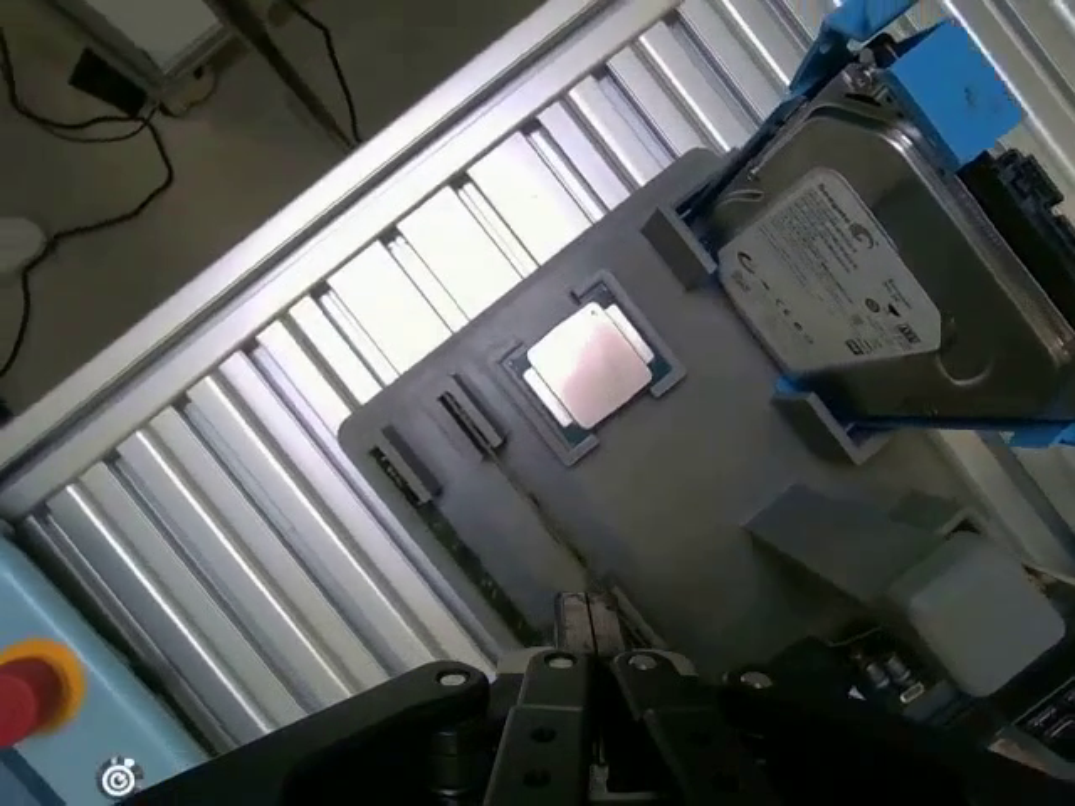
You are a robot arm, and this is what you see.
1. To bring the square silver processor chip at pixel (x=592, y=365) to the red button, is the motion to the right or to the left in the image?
left
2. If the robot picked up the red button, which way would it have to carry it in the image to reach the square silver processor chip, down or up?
up
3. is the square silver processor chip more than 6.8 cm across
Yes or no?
no
